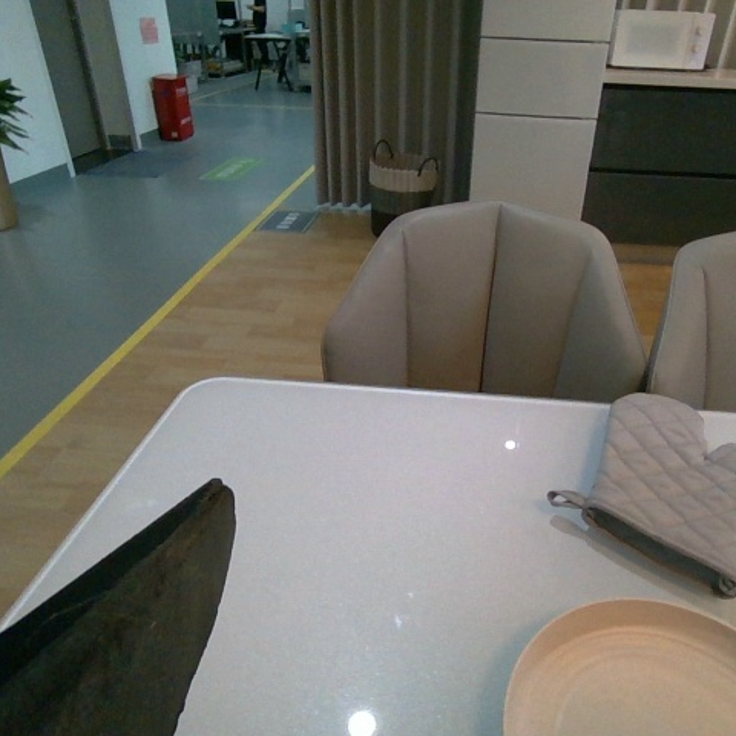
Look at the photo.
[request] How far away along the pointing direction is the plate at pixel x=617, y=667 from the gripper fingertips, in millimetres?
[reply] 203 millimetres
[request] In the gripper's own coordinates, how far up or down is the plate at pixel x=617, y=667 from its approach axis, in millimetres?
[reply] down: 341 millimetres
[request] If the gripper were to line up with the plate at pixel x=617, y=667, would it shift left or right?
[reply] right
